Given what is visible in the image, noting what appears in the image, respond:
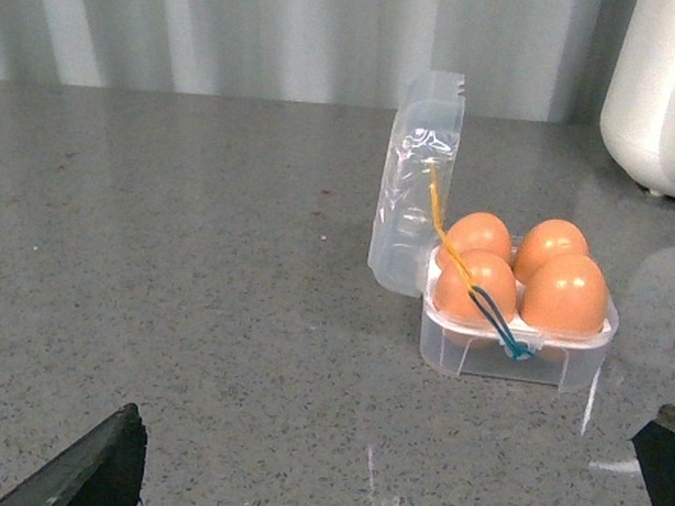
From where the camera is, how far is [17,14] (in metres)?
0.780

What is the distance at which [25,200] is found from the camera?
1.601 feet

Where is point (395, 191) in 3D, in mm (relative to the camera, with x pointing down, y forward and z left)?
(-31, 316, -30)

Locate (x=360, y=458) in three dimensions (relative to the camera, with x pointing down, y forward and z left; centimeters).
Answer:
(9.1, 26.3, -1.0)

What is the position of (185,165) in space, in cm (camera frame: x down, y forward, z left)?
(-8.0, 56.8, 14.0)

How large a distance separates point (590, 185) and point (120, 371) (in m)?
0.454

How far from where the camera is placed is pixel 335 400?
0.295 m

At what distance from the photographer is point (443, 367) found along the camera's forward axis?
315 millimetres

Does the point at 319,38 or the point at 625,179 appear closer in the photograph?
the point at 625,179

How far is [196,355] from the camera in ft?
1.056

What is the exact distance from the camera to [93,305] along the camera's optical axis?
361 millimetres

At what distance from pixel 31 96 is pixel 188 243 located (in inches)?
18.31

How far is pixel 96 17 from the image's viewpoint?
76.9 centimetres

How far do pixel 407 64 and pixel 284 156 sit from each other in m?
0.244

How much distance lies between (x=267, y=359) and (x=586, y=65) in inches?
23.63

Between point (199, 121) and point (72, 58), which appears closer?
point (199, 121)

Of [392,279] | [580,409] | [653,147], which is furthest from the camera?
[653,147]

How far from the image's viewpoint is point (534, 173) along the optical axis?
0.596 meters

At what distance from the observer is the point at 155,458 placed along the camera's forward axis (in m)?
0.258

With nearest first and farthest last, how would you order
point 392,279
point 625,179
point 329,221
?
point 392,279 < point 329,221 < point 625,179

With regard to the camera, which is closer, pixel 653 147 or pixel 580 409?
pixel 580 409

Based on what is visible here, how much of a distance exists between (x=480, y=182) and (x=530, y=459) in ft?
1.127

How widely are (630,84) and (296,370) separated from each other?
0.431 m
